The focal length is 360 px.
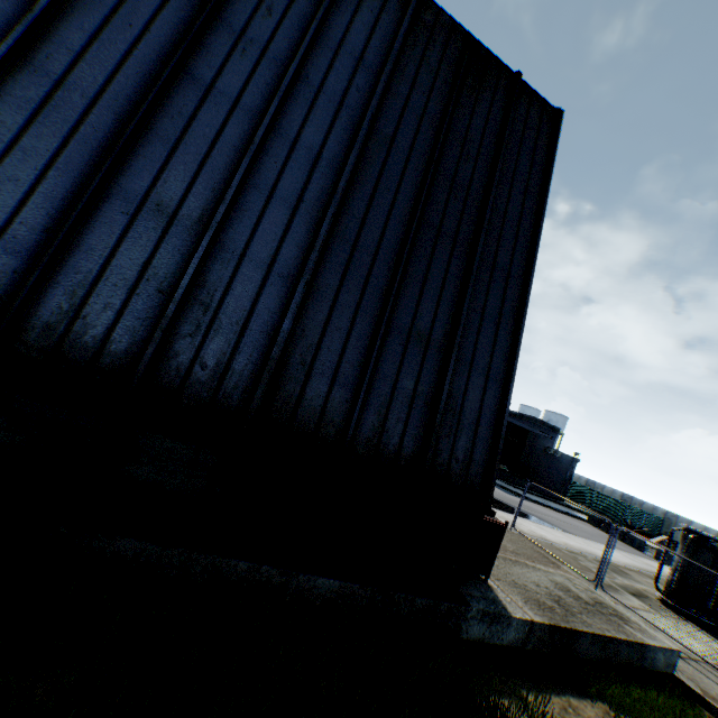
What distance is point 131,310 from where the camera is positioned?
457 cm

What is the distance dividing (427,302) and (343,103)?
3841mm

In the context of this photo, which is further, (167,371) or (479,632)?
(479,632)

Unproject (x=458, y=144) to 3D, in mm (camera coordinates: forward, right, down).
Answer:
(7422, 2053, -4442)

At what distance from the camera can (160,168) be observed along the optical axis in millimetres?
4977

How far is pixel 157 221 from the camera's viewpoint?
4855mm

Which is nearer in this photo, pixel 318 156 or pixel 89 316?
pixel 89 316

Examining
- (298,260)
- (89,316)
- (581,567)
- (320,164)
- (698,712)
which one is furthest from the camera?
(581,567)

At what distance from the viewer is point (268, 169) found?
18.5 feet

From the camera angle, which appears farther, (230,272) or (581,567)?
(581,567)

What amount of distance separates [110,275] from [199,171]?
1.96 meters

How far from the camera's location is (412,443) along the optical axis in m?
5.93

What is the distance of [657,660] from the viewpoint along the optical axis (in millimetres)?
7531

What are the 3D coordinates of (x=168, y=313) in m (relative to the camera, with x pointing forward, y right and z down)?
(4.63, -2.45, -0.59)

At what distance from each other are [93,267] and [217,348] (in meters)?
1.74

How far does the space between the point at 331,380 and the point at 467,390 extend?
8.60ft

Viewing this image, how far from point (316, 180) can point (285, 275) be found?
1.80 meters

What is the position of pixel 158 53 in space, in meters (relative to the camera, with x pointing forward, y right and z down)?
(5.20, -2.90, -4.43)

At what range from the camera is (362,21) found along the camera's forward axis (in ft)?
22.5

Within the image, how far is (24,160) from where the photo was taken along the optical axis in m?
4.35

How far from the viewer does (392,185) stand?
21.5 ft

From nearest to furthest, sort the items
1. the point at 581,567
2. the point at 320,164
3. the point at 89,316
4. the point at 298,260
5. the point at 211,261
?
the point at 89,316, the point at 211,261, the point at 298,260, the point at 320,164, the point at 581,567

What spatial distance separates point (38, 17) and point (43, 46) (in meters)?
0.33
